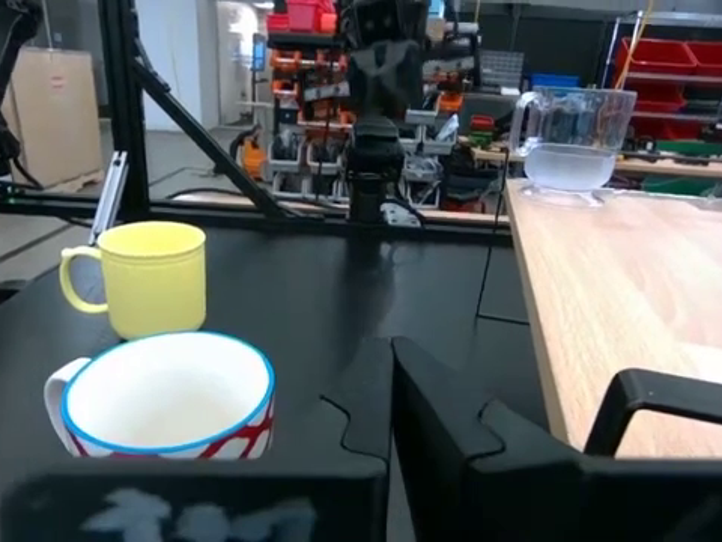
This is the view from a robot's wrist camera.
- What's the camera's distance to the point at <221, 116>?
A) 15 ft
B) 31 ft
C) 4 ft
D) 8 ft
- A
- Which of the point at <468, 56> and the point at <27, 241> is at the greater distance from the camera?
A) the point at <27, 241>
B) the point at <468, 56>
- A
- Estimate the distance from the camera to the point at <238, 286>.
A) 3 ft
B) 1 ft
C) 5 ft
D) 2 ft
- D
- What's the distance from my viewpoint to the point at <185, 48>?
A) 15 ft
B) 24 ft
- A
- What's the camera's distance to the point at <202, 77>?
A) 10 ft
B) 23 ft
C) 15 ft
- C
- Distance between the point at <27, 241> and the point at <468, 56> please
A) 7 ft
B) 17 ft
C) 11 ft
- C
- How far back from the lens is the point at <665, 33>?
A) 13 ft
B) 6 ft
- A
